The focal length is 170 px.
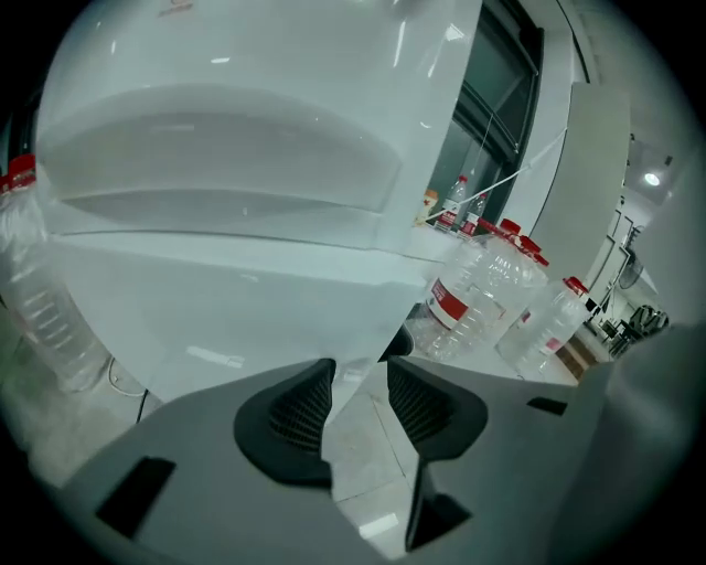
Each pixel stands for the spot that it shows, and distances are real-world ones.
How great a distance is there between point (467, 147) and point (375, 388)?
1409 millimetres

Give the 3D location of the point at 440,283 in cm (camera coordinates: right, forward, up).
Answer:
(28.2, 50.8, -0.9)

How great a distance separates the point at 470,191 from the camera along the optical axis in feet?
3.21

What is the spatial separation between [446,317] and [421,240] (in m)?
0.26

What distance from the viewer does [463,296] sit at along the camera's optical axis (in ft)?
1.42

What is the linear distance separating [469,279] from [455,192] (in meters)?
0.34

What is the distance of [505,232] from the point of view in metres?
0.38

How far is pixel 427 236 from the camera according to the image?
523 millimetres

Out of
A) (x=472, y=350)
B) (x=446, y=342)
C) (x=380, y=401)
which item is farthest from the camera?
(x=472, y=350)

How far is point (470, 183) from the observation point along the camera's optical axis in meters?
0.95

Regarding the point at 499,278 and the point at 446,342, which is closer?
the point at 499,278

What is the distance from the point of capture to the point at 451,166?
2.838 feet

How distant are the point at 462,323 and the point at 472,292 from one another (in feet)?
0.34

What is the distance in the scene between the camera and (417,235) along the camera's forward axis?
50.3cm

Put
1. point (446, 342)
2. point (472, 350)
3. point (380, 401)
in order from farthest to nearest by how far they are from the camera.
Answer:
point (472, 350) > point (446, 342) > point (380, 401)

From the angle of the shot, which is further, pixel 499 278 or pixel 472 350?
pixel 472 350

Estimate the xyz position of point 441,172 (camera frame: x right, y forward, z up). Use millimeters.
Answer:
(555, 880, 684)

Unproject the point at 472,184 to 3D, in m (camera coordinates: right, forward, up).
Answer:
(0.850, 0.953, 0.687)

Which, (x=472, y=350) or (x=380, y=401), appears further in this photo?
(x=472, y=350)

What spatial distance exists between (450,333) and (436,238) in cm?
32.5

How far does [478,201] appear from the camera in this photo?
1.855ft

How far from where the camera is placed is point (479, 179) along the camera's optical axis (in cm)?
93.0

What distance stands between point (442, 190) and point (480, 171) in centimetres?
37.5
